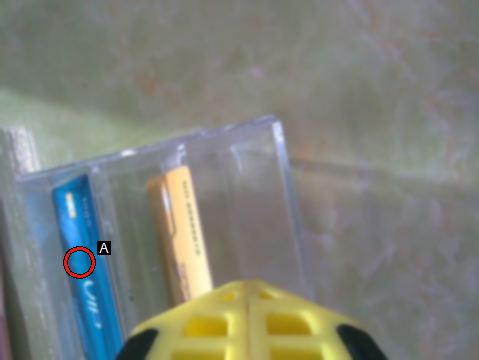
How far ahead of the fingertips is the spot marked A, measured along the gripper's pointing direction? 33 millimeters
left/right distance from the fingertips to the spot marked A Left 74 millimeters
